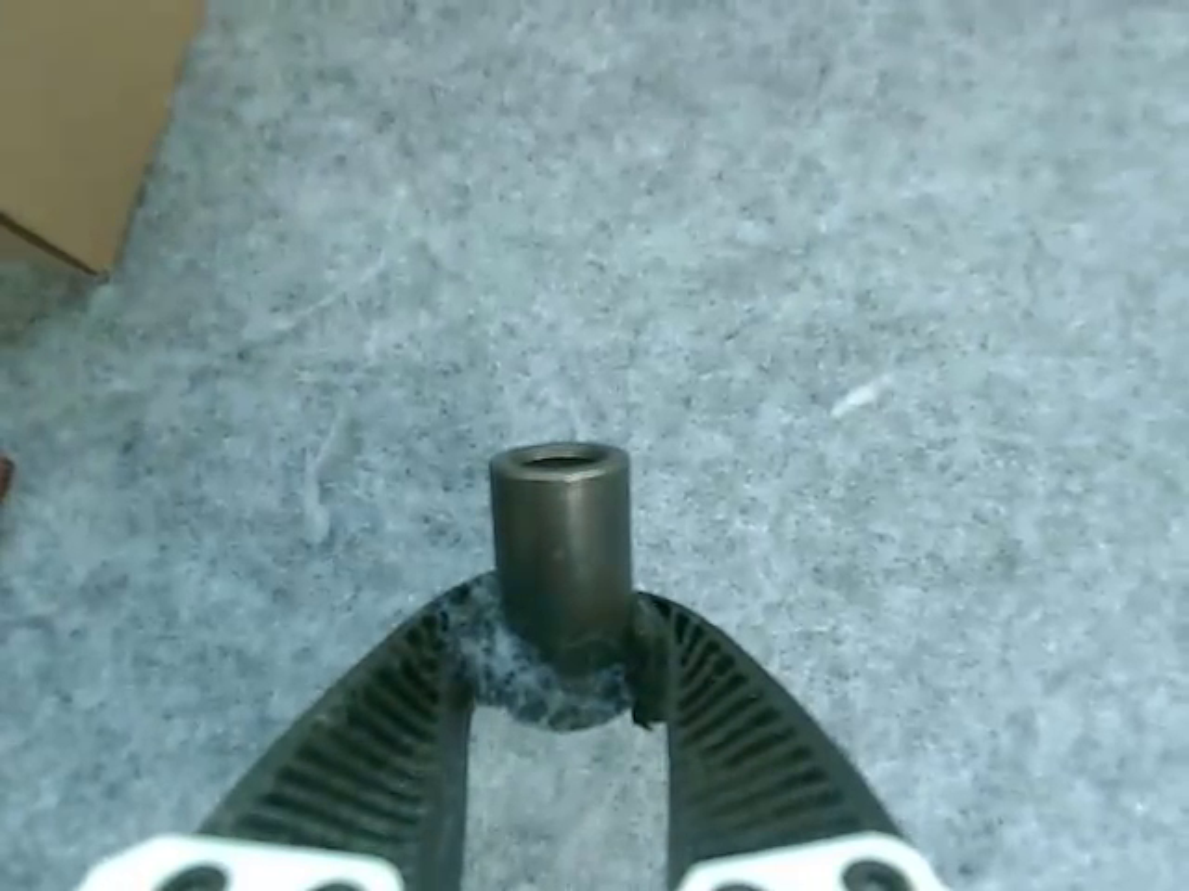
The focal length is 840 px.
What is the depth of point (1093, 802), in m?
0.15
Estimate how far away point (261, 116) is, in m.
0.17
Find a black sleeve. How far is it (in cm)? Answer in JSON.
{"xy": [560, 546], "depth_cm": 10.1}
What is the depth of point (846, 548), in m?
0.16
